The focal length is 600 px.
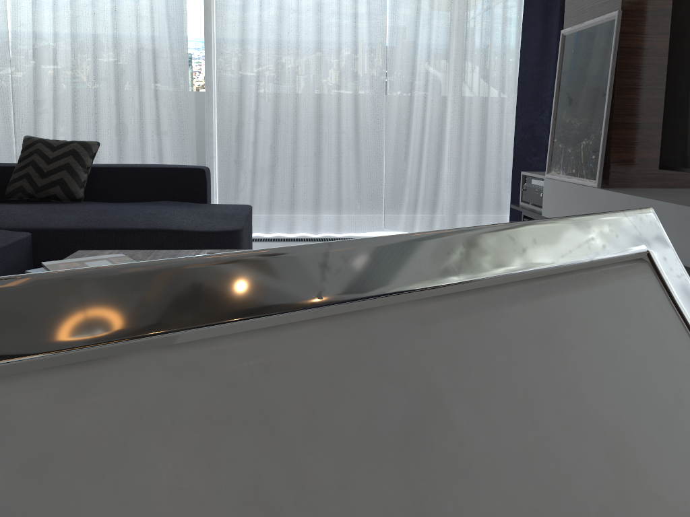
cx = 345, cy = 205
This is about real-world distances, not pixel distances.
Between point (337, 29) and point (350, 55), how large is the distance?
19 centimetres

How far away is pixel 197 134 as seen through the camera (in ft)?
13.3

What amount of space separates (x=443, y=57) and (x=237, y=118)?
4.66ft

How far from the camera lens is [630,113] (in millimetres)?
2399

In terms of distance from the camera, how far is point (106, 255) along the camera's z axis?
1733 millimetres

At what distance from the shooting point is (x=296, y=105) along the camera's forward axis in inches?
154

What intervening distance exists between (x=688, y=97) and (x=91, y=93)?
3361mm

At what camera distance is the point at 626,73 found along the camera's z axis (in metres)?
2.37

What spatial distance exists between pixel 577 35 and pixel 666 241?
2783 millimetres

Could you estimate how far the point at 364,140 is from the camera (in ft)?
13.2

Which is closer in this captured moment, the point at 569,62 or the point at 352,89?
the point at 569,62

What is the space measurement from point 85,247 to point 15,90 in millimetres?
1877

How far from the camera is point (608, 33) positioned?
2.41 meters

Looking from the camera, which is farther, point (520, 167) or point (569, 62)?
point (520, 167)

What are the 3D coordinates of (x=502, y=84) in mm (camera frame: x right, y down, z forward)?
(1065, -819, 4028)

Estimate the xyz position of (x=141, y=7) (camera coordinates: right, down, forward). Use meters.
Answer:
(-1.30, -1.27, 3.81)

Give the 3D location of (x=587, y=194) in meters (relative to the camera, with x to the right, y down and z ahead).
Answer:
(1.01, -0.05, 2.49)

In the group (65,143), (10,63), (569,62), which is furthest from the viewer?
(10,63)

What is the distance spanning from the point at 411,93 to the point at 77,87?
2.15 meters

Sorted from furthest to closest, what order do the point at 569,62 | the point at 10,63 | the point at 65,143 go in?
1. the point at 10,63
2. the point at 65,143
3. the point at 569,62

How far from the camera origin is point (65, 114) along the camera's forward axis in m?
3.88

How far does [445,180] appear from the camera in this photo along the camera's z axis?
4.11m

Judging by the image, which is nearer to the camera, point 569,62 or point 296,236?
point 569,62
